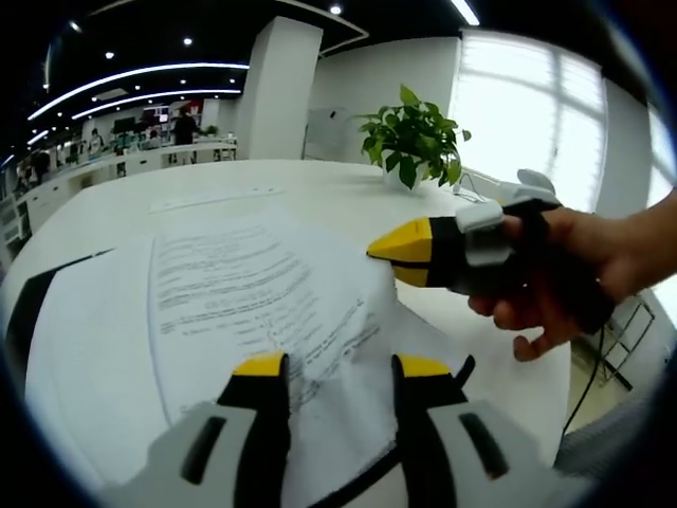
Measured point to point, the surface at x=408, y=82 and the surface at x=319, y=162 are two hundred eleven centimetres apart.
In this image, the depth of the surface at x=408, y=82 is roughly two hundred three centimetres.
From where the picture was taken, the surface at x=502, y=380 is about twelve centimetres away.
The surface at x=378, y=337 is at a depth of thirteen centimetres.
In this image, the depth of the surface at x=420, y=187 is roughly ninety centimetres.
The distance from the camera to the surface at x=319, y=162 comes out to one hundred seven centimetres.
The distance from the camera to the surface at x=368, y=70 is two hundred thirty-six centimetres.
